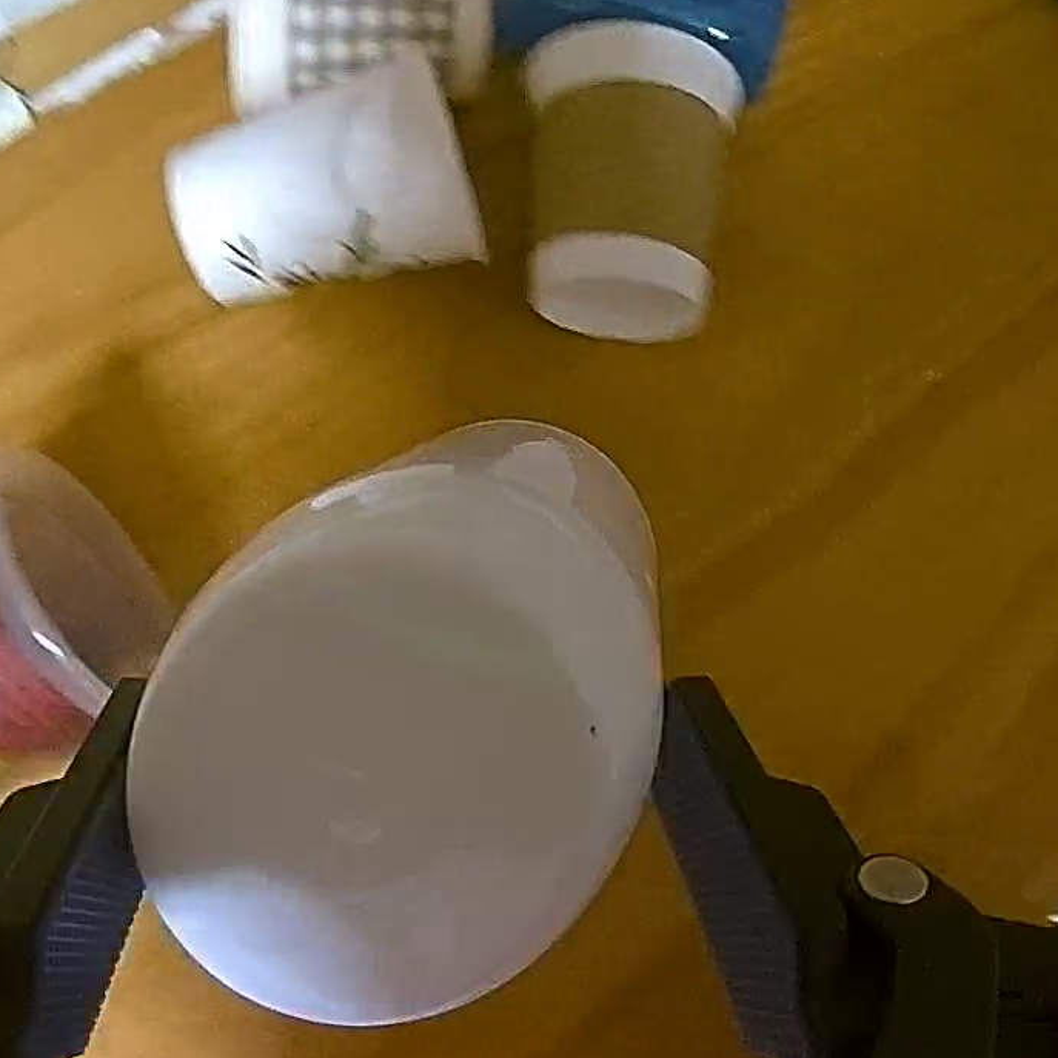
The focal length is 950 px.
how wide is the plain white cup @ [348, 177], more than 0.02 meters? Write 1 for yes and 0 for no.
1
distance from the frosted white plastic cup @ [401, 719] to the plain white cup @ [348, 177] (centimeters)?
20.7 centimeters.
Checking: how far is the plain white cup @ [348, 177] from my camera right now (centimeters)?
25.9 centimeters.
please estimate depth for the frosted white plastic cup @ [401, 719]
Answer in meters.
0.078 meters.
